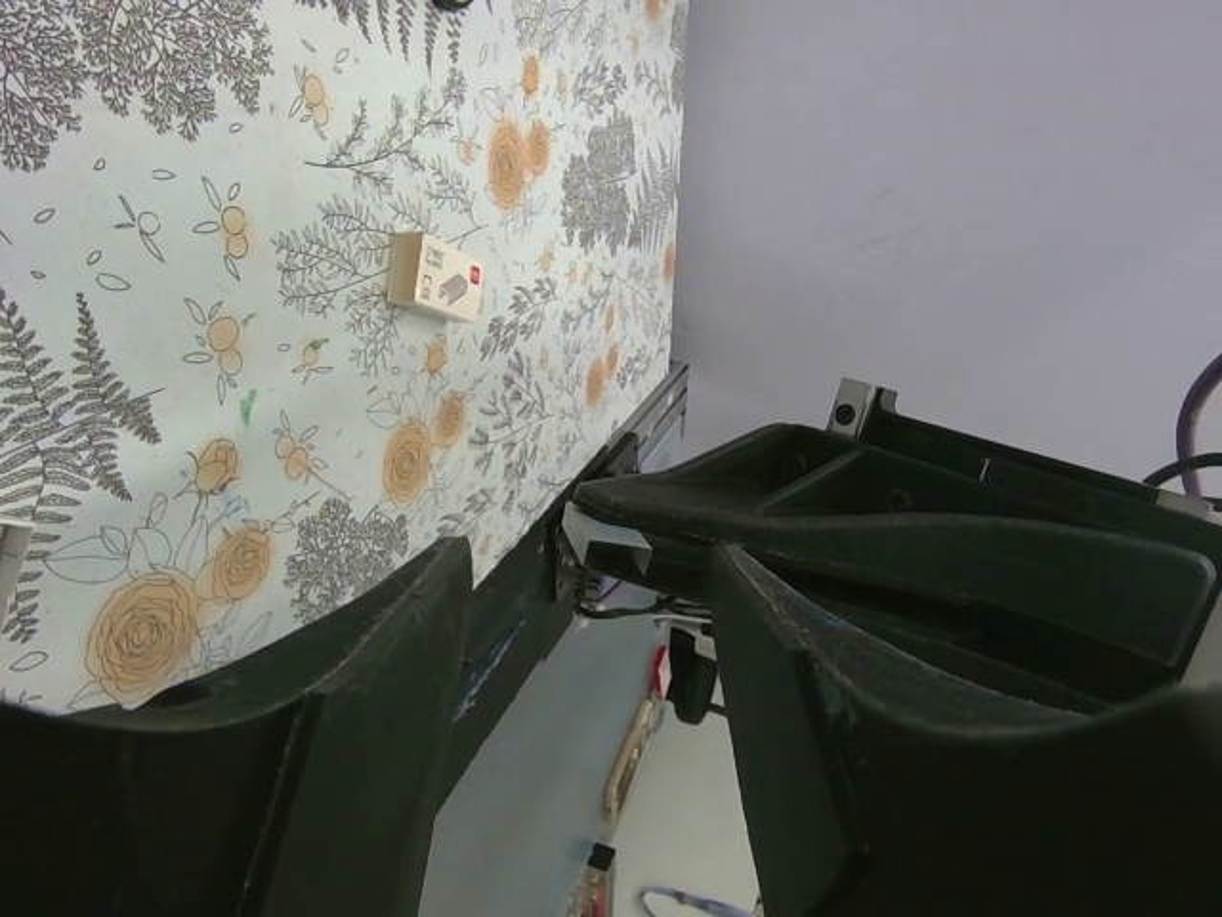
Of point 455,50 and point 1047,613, point 1047,613 is higher.
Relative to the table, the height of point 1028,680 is 0.241 m.
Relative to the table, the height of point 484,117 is 0.000 m.
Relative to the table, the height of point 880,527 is 0.207 m.
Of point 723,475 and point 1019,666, point 1019,666 is higher.
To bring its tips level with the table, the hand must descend 0.153 m.
